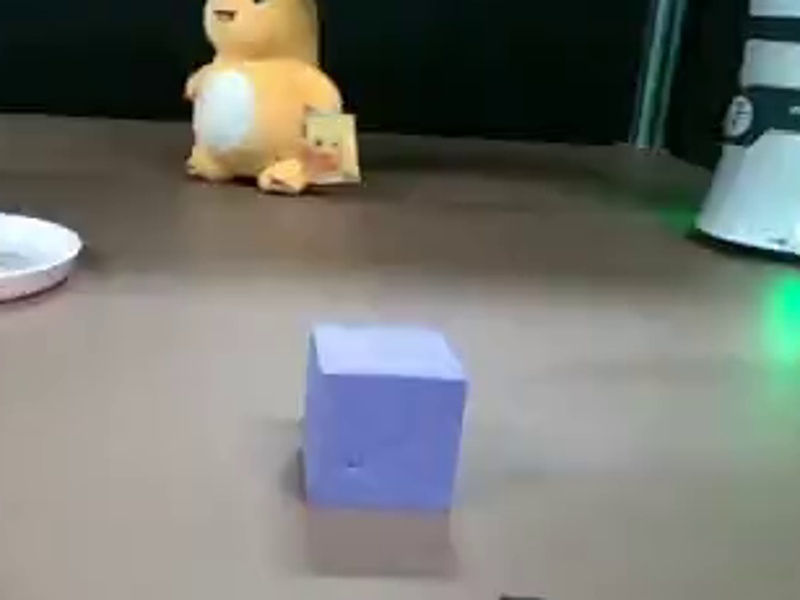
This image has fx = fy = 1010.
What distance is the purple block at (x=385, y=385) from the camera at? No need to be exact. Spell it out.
sixteen inches

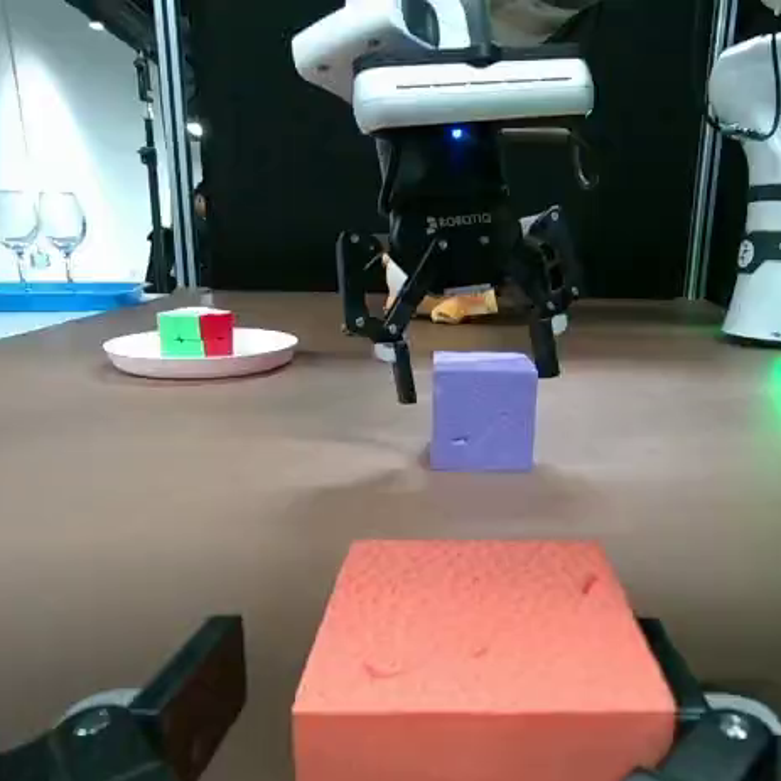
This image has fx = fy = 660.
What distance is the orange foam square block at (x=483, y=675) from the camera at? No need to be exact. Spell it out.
four inches

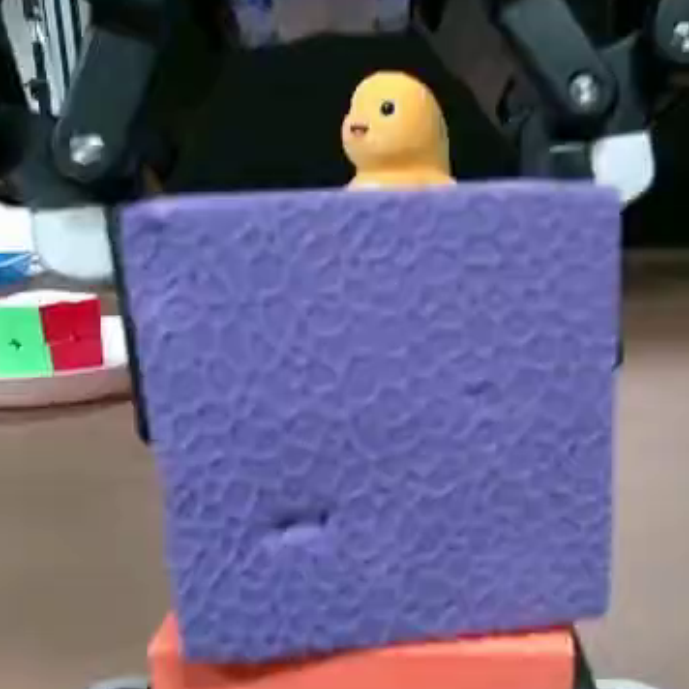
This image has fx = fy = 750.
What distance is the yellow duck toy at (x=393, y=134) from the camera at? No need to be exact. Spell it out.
thirty-one inches

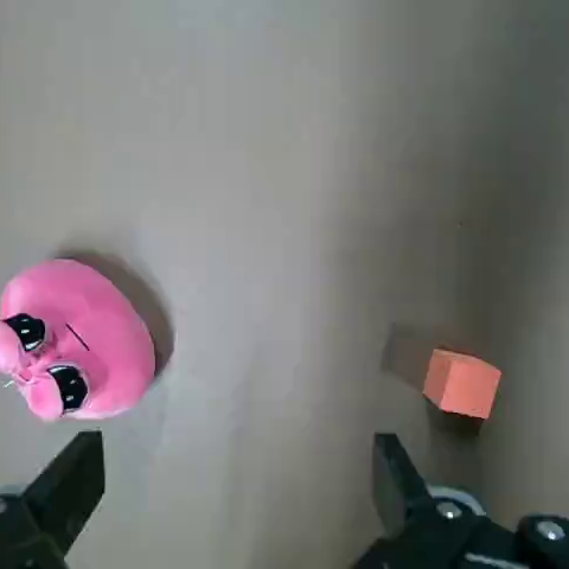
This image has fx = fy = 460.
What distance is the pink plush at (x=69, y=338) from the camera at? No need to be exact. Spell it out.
eighteen inches

